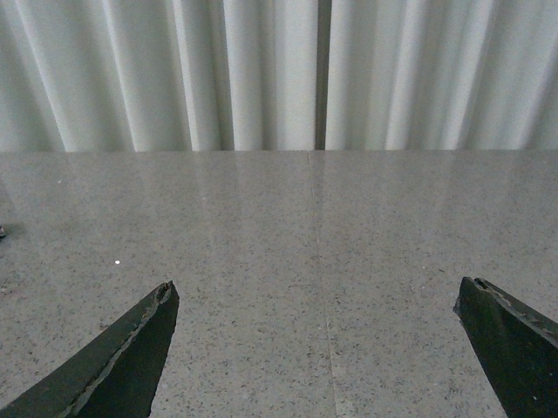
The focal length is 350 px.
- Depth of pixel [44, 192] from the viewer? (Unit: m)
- 0.524 metres or so.
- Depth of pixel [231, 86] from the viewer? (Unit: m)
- 0.631 metres or so.
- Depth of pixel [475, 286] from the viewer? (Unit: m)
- 0.093 metres or so.
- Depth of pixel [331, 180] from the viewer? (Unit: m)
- 0.547 metres or so.
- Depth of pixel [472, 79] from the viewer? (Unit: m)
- 0.603 metres or so.
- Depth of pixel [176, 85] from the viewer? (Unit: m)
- 0.667 metres or so.
